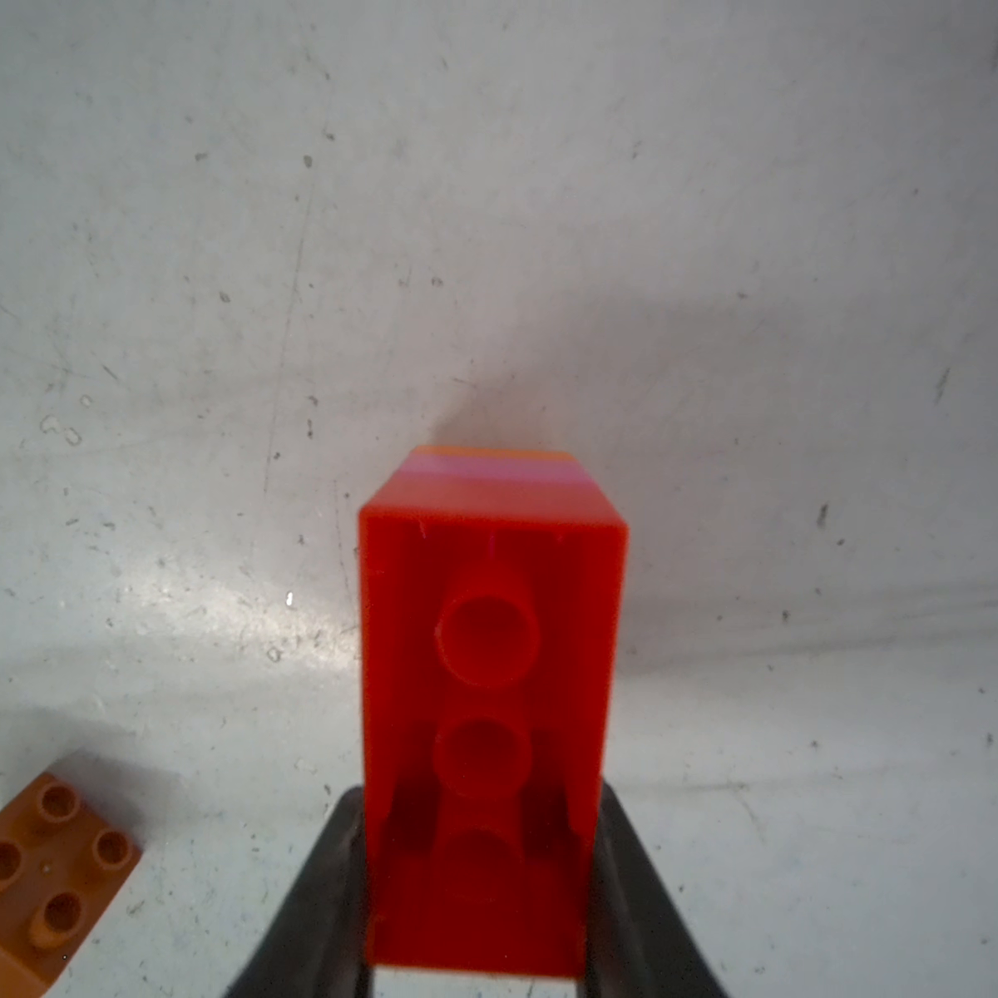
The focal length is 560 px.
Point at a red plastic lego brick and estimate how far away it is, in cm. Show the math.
Position in the image: (495, 896)
Endpoints: (364, 704), (606, 717)
Span in pixels = √((606 - 364)² + (717 - 704)²) = 242 px
True span ≈ 3.1 cm
Depth = focal length · true span / span in pixels = 560 · 3.1 / 242 = 7.2 cm
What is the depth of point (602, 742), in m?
0.07
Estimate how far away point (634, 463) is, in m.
0.12
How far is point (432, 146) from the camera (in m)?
0.10
